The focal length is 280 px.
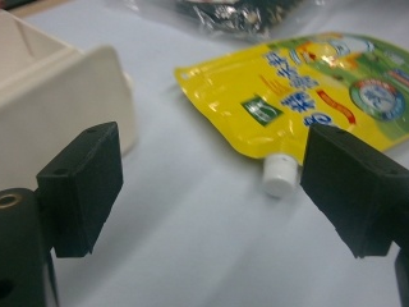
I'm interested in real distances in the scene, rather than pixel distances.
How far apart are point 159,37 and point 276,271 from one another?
281 millimetres

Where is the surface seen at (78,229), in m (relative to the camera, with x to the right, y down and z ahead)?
(-0.034, 0.021, 0.074)

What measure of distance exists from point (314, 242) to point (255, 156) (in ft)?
0.212

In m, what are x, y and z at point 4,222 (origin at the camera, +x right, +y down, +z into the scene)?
(-0.046, 0.016, 0.062)

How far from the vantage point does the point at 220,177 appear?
0.198m

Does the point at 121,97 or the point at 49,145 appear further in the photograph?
the point at 121,97

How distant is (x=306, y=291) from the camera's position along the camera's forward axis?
0.490ft

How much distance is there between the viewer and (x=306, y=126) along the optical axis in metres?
0.205

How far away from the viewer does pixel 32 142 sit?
130mm

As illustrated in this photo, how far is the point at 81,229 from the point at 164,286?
0.093m

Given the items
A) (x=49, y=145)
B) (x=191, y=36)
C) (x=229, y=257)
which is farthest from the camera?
(x=191, y=36)

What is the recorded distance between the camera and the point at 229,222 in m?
0.176

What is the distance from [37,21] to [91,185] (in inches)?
15.26

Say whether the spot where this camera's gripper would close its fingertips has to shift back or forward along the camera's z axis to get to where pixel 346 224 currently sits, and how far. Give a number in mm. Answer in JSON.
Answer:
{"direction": "back", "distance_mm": 22}

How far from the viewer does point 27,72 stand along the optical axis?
0.260 m

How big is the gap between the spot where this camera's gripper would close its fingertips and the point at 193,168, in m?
0.097

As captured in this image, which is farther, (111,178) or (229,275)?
(229,275)

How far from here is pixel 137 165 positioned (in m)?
0.205

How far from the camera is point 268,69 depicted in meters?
0.250

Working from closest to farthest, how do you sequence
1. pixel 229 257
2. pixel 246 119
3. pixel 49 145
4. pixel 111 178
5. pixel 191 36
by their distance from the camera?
pixel 111 178
pixel 49 145
pixel 229 257
pixel 246 119
pixel 191 36

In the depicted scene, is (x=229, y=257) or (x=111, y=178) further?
(x=229, y=257)

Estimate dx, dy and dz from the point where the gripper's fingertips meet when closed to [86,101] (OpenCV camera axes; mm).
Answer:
(-64, -23, 37)

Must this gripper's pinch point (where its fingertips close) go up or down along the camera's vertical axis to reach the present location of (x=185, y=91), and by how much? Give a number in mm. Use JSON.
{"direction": "up", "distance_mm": 48}

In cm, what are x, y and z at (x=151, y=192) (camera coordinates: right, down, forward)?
(-3.7, 2.7, 19.0)

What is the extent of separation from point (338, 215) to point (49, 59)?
0.254m

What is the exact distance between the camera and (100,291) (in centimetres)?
14.9

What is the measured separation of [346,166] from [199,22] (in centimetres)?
30.3
